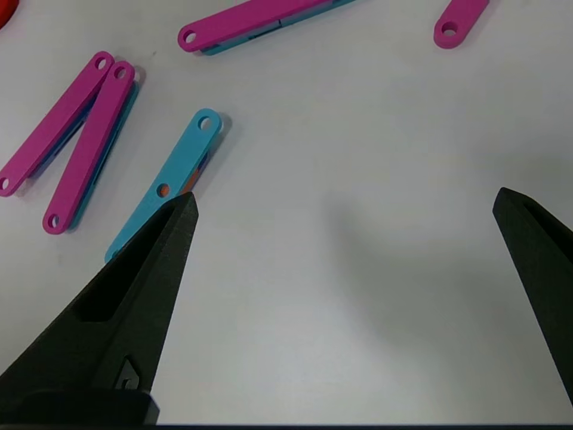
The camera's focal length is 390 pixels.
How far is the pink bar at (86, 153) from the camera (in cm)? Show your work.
Real size ≈ 12.8 cm
Endpoints: (51, 233), (127, 62)
Size in the image = √((127 − 51)² + (233 − 62)²) = 187 px
Distance from the camera = focal length × real size / size in the image = 390 × 12.8 / 187 = 26.7 cm
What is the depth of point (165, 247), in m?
0.100
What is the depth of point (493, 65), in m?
0.222
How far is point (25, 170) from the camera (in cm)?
27.4
